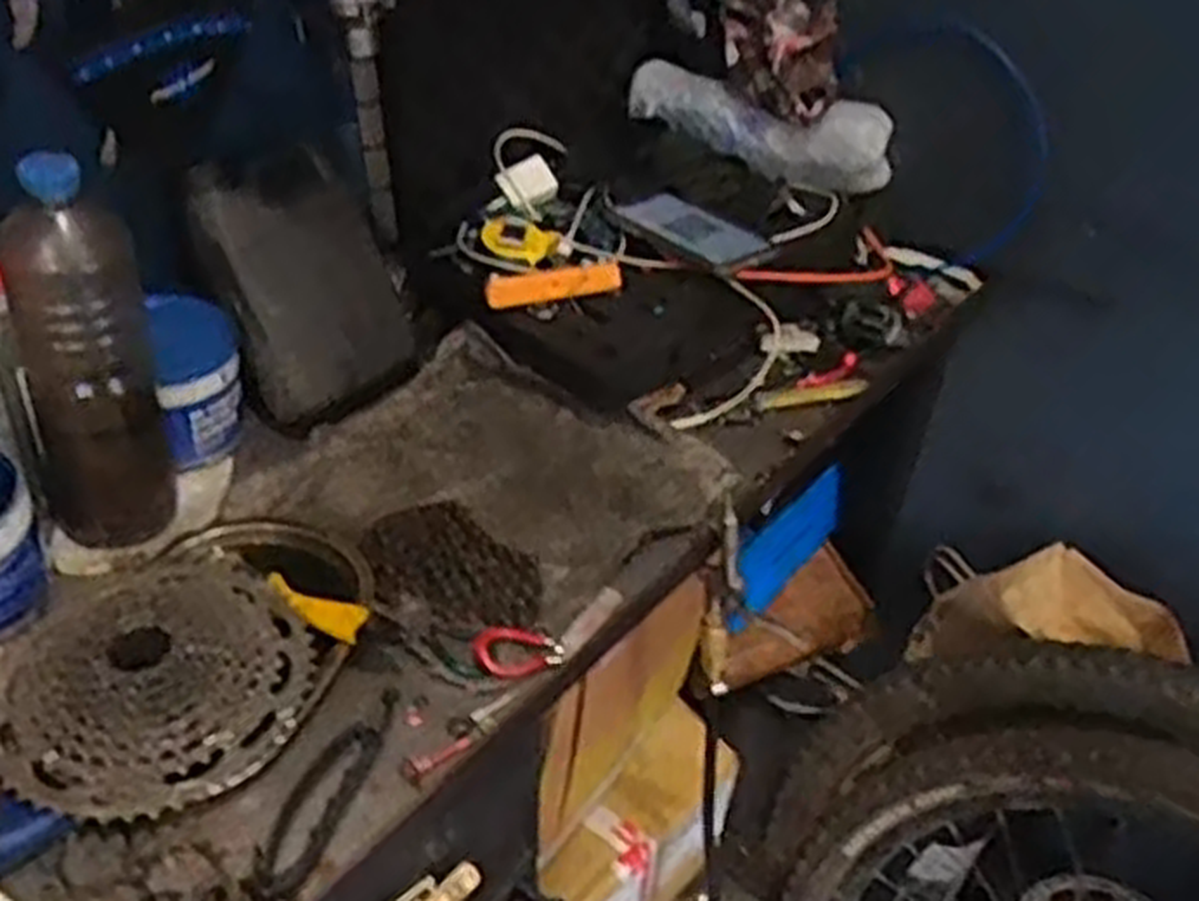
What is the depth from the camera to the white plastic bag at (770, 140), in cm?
107.6
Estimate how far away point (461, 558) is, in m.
0.762
